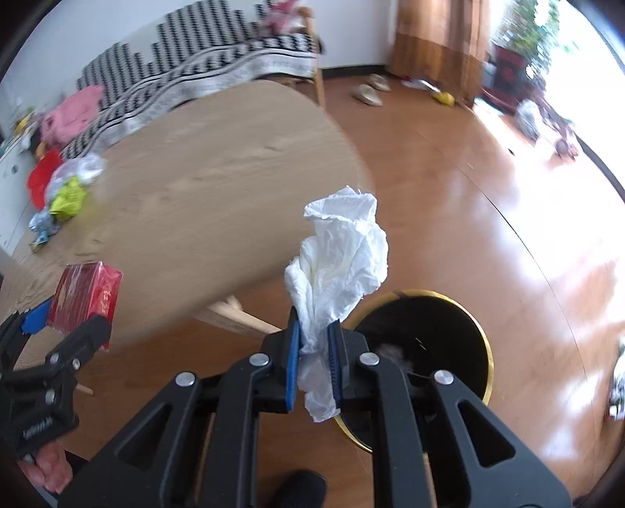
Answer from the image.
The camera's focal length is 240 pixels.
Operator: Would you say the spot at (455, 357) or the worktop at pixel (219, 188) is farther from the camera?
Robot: The spot at (455, 357).
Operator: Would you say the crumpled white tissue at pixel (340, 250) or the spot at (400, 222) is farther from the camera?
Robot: The spot at (400, 222).
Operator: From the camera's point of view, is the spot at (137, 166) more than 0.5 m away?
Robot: Nope.
